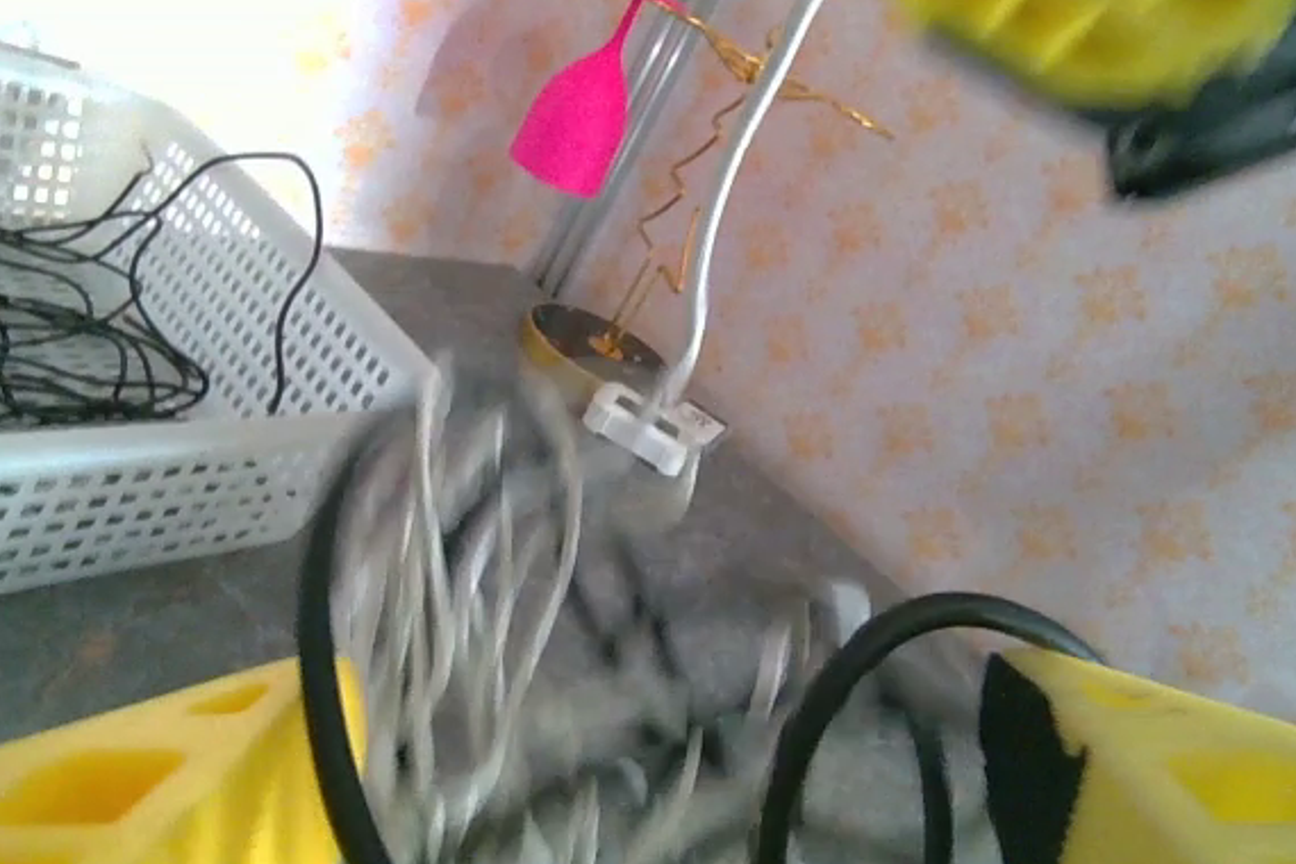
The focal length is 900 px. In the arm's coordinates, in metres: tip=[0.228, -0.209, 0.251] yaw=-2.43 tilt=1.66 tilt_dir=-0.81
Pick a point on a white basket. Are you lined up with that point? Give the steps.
White basket: pixel (78, 501)
Going straight down, the gripper lands: below the image
Gap right in the image ≈ -0.145 m
Gap up in the image ≈ 0.192 m
Image right, in the arm's axes = (cos(yaw), sin(yaw)) = (cos(-2.43), sin(-2.43)) = (-0.757, -0.653)
Image up, in the arm's axes = (-sin(yaw), cos(yaw)) = (0.653, -0.757)
Move = gap right * image right + gap up * image up = -0.145 * (-0.757, -0.653) + 0.192 * (0.653, -0.757) = (0.235, -0.051) m
Target = tip + move = (0.228, -0.209) + (0.235, -0.051) = (0.463, -0.260) m
Length of the move = sqrt(0.235^2 + (-0.051)^2) = 0.240 m
Lined up (within 0.02 m)? 0.240 >= 0.02, so no
